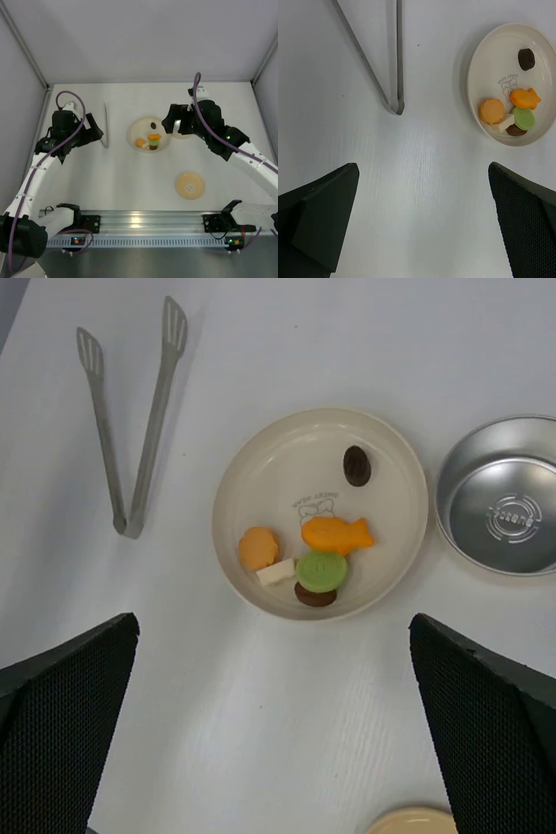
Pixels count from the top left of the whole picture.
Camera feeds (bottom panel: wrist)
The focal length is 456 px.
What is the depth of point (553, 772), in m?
0.072
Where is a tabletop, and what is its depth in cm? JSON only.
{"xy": [374, 347], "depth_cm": 43.6}
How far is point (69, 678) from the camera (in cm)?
10.2
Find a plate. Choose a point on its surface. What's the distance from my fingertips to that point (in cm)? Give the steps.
Where the fingertips would meet: pixel (269, 621), depth ≈ 14.9 cm
Plate: pixel (282, 463), depth ≈ 43.8 cm
Ahead = object depth - fingertip depth = 43.8 - 14.9 = 28.9 cm
Right of the fingertips ≈ 0.4 cm
Down from the fingertips ≈ -11.3 cm
Total distance = √(ahead² + right² + down²) = √(28.9² + 0.4² + (-11.3)²) = 31.0 cm
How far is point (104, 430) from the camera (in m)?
0.538
